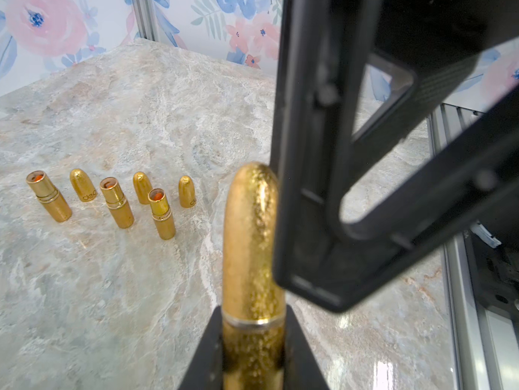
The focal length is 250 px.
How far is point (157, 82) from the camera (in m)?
0.515
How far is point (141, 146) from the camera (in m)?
0.382
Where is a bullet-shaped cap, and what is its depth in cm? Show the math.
Position in the image: (81, 181)
Opposite edges: (73, 169), (91, 200)
Apparent size = √((91 - 73)² + (200 - 169)²) = 36 px
Actual size ≈ 4.0 cm
Depth = focal length · actual size / apparent size = 250 · 4.0 / 36 = 27.8 cm
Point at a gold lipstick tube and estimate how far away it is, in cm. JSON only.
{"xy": [41, 184], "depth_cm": 25.0}
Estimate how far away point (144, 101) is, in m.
0.467
